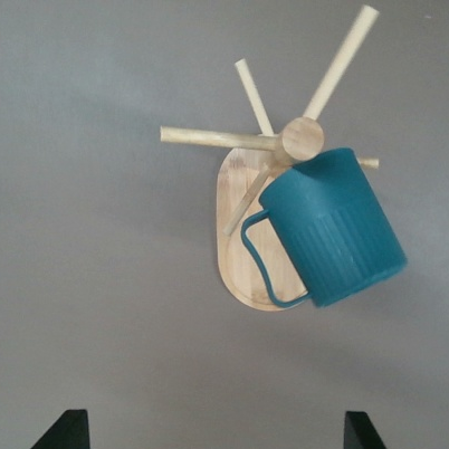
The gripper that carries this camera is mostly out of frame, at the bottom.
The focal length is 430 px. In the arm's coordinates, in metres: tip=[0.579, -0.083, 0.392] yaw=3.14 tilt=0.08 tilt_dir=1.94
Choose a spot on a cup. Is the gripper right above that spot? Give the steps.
Cup: at (323, 211)
Going straight down, the gripper lands at: (226, 271)
Error right in the picture ≈ 0.070 m
Error up in the picture ≈ 0.079 m
Picture right, in the arm's axes = (cos(yaw), sin(yaw)) = (cos(3.14), sin(3.14)) = (-1.000, 0.002)
Picture up, in the arm's axes = (-sin(yaw), cos(yaw)) = (-0.002, -1.000)
Move = error right · picture right + error up · picture up = 0.070 · (-1.000, 0.002) + 0.079 · (-0.002, -1.000) = (-0.070, -0.079) m
New position = tip + move = (0.579, -0.083) + (-0.070, -0.079) = (0.509, -0.162) m
Distance to move = √((-0.070)² + (-0.079)²) = 0.106 m
Lined up (within 0.02 m)? 0.106 ≥ 0.02, so no
